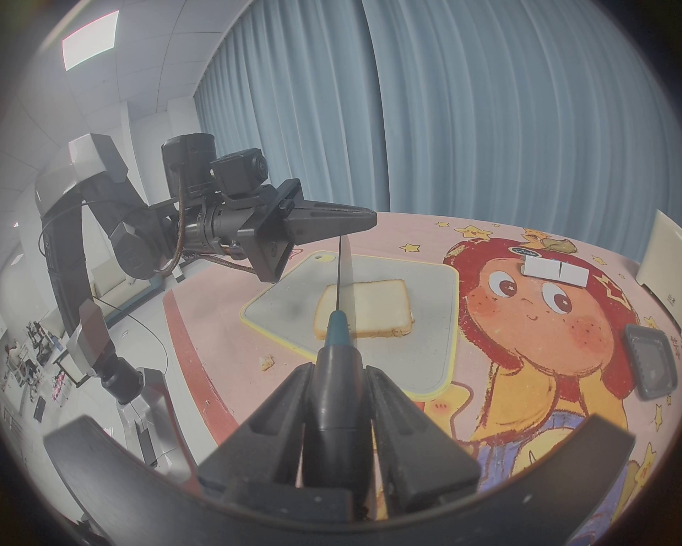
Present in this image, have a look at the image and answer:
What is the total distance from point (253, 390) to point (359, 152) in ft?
3.780

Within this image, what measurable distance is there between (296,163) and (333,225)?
1461mm

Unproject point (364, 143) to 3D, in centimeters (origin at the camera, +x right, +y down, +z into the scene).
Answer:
(13.6, -71.7, 88.6)

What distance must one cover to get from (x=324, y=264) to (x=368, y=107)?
3.167 feet

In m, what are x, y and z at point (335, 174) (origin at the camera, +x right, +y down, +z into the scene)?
(-0.033, -0.668, 1.157)

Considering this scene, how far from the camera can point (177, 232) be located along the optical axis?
151 millimetres

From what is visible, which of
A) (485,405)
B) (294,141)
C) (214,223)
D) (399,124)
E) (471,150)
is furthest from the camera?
(294,141)

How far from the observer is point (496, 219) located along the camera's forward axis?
688 mm

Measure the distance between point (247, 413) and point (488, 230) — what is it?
1.679 ft

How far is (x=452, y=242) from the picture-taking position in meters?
0.316

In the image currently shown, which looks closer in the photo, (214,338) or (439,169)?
(214,338)

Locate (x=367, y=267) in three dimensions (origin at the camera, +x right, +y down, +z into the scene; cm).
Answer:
(4.1, -0.8, 28.1)

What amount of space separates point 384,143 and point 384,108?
7.13 inches

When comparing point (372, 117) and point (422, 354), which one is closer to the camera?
point (422, 354)

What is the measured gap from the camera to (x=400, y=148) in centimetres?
79.5

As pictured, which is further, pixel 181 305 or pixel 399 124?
pixel 399 124

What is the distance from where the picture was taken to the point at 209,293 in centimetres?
29.8

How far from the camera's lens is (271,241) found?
0.421 ft

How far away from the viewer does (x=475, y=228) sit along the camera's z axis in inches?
14.03

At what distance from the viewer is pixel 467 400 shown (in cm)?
10.3

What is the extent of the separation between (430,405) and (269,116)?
6.217 ft

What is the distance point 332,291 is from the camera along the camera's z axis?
8.77 inches

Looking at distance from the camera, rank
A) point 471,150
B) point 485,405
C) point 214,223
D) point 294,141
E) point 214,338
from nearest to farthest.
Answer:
1. point 485,405
2. point 214,223
3. point 214,338
4. point 471,150
5. point 294,141
